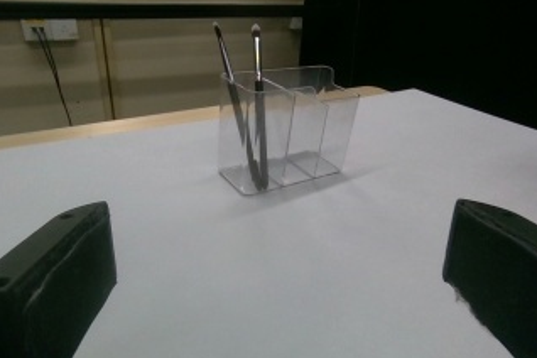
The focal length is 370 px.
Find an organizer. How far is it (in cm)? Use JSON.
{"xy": [286, 122], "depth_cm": 32.2}
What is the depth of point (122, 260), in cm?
26.4
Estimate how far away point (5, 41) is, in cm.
119.2
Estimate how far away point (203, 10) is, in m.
1.13
